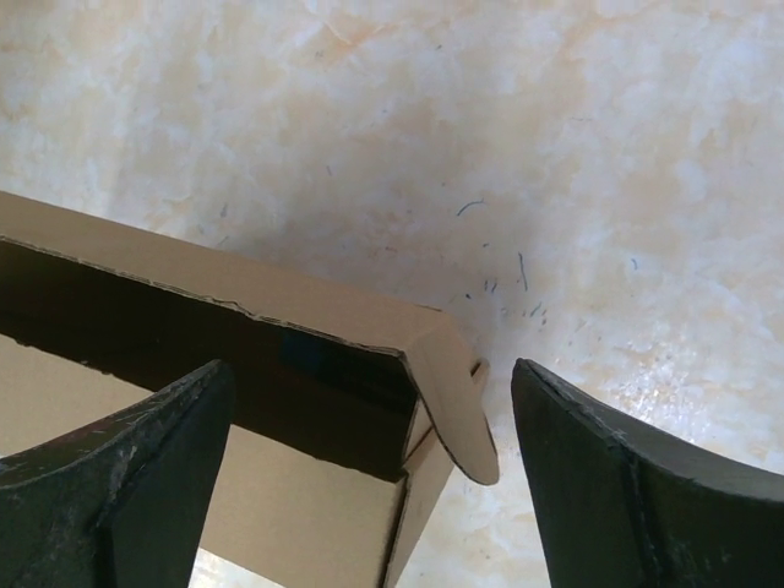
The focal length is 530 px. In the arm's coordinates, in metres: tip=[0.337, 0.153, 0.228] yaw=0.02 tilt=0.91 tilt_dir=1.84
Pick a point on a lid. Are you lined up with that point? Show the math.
Lid: pixel (341, 312)
Spot straight below the gripper: (474, 329)
Error right in the image ≈ -0.014 m
Error up in the image ≈ 0.016 m
Image right, in the arm's axes = (cos(yaw), sin(yaw)) = (cos(0.02), sin(0.02)) = (1.000, 0.020)
Image up, in the arm's axes = (-sin(yaw), cos(yaw)) = (-0.020, 1.000)
Move = error right × image right + error up × image up = -0.014 × (1.000, 0.020) + 0.016 × (-0.020, 1.000) = (-0.014, 0.016) m
Target = tip + move = (0.337, 0.153) + (-0.014, 0.016) = (0.323, 0.169) m
Distance to move = √((-0.014)² + 0.016²) = 0.021 m
Lined up (within 0.02 m)? 0.021 ≥ 0.02, so no
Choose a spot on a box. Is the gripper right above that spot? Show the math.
Box: pixel (74, 309)
Spot straight below the gripper: (474, 329)
Error right in the image ≈ -0.197 m
Error up in the image ≈ 0.014 m
Image right, in the arm's axes = (cos(yaw), sin(yaw)) = (cos(0.02), sin(0.02)) = (1.000, 0.020)
Image up, in the arm's axes = (-sin(yaw), cos(yaw)) = (-0.020, 1.000)
Move = error right × image right + error up × image up = -0.197 × (1.000, 0.020) + 0.014 × (-0.020, 1.000) = (-0.197, 0.010) m
Target = tip + move = (0.337, 0.153) + (-0.197, 0.010) = (0.140, 0.163) m
Distance to move = √((-0.197)² + 0.010²) = 0.197 m
Lined up (within 0.02 m)? 0.197 ≥ 0.02, so no
